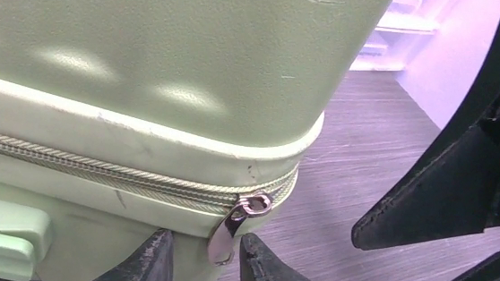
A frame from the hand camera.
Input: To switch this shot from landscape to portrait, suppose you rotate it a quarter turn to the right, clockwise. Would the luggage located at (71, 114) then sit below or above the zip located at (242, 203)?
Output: above
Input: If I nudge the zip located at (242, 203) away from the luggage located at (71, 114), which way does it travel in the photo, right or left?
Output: right
